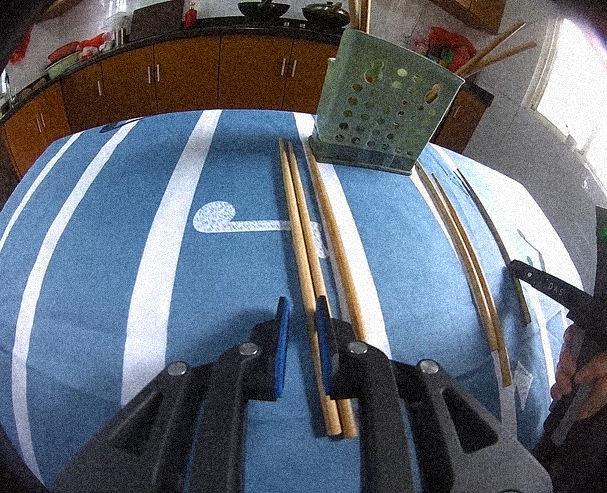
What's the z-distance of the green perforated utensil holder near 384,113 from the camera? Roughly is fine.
19 centimeters

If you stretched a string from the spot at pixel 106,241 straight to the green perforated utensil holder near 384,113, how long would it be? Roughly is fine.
27 centimeters

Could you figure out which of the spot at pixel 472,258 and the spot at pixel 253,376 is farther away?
The spot at pixel 472,258

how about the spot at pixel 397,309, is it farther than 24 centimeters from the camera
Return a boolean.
False

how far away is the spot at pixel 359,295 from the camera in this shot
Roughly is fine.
15 centimeters

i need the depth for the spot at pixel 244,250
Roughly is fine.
15 centimeters

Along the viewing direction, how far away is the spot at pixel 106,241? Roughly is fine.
13 centimeters

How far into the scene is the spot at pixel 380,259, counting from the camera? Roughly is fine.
17 centimeters

